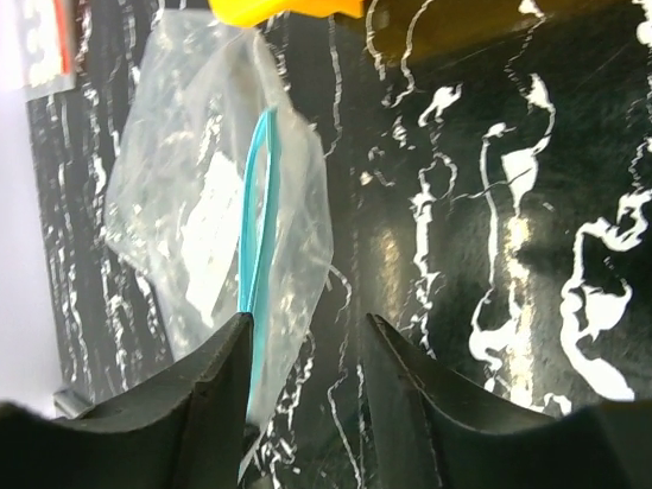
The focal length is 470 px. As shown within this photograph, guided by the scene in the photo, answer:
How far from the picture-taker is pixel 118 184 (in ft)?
1.508

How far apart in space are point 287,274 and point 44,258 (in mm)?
542

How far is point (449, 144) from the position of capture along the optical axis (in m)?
0.212

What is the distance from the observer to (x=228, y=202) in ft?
1.086

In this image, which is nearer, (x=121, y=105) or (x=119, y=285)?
(x=121, y=105)

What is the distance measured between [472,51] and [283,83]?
0.395 ft

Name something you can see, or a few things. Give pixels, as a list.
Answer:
- zipper [261,213]

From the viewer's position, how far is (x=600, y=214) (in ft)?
0.567

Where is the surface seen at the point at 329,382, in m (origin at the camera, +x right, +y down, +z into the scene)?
(0.002, 0.084, 0.280)

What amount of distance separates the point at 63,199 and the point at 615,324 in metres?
0.606

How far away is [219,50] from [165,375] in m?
0.282

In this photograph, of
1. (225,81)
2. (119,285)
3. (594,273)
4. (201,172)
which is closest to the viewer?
(594,273)

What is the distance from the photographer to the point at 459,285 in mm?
215

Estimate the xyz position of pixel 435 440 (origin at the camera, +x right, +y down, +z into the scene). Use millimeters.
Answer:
(15, 27, 63)

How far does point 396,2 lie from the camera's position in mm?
224

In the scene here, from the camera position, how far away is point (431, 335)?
228mm

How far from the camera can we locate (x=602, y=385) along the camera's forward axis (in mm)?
177

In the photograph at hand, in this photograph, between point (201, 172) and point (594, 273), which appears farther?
point (201, 172)
